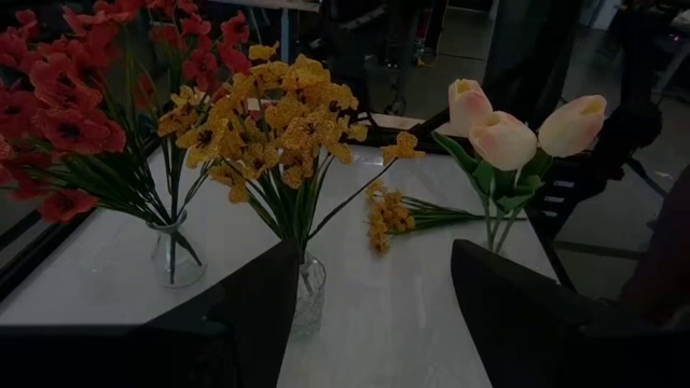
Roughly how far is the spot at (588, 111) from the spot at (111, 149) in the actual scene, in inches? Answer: Around 12.2 in.
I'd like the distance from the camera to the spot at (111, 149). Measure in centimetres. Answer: Around 23.5 cm.
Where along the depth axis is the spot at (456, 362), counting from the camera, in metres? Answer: Looks like 0.408 m.
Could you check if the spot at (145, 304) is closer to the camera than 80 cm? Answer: Yes
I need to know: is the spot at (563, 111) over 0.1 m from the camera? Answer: Yes
